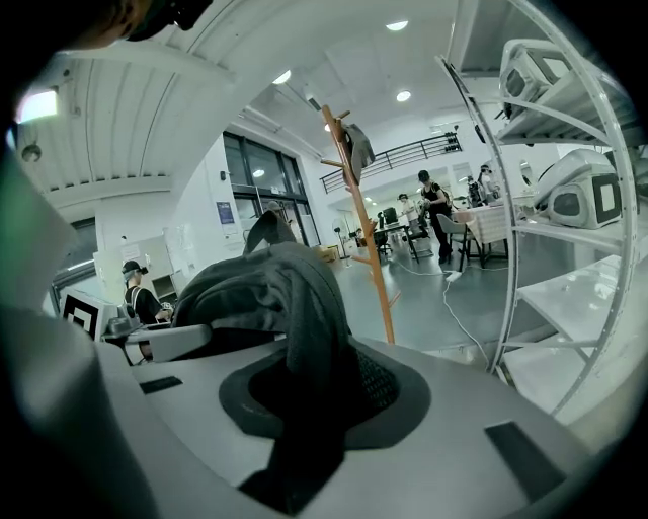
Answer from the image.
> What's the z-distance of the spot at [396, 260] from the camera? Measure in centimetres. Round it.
313 centimetres.
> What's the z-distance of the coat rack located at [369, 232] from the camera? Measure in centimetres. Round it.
55 centimetres.
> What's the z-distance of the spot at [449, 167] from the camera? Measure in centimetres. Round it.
421 centimetres.
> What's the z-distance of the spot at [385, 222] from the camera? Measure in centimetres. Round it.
410 centimetres.
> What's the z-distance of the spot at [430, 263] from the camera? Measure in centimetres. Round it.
229 centimetres.
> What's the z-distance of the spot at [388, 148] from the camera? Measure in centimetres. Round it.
487 centimetres.
